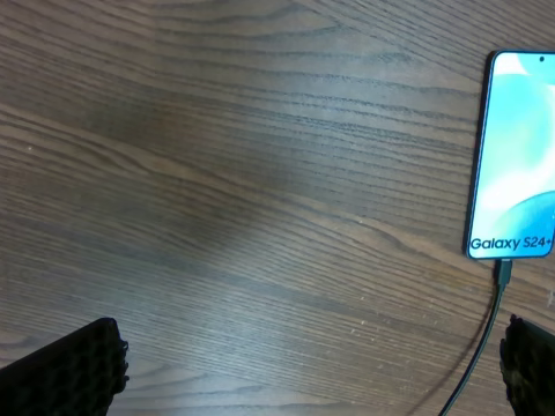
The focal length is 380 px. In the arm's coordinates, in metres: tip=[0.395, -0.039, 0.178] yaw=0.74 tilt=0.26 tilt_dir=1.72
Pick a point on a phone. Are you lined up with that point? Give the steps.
Phone: at (535, 81)
Where the gripper would land: (265, 194)
Error right in the picture ≈ 0.195 m
Error up in the picture ≈ 0.083 m
Picture right, in the arm's axes = (cos(yaw), sin(yaw)) = (cos(0.74), sin(0.74)) = (0.738, 0.674)
Picture up, in the arm's axes = (-sin(yaw), cos(yaw)) = (-0.674, 0.738)
Move = error right × picture right + error up × picture up = 0.195 × (0.738, 0.674) + 0.083 × (-0.674, 0.738) = (0.088, 0.193) m
Target = tip + move = (0.395, -0.039) + (0.088, 0.193) = (0.483, 0.154) m
Length of the move = √(0.088² + 0.193²) = 0.212 m
Lined up (within 0.02 m)? 0.212 ≥ 0.02, so no
